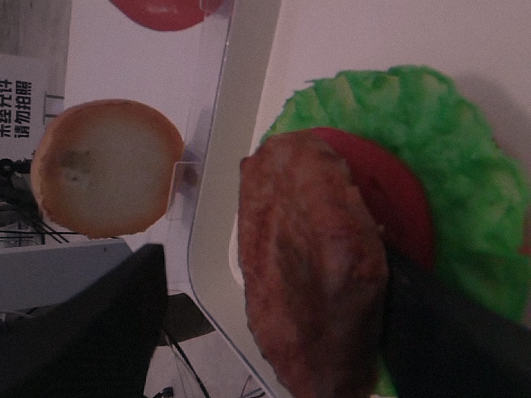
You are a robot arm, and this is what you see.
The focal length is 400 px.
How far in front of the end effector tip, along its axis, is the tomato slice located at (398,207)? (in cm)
Around 0.6 cm.
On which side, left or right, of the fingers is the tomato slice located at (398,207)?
Right.
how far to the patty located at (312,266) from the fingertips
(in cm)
Around 2.3 cm.
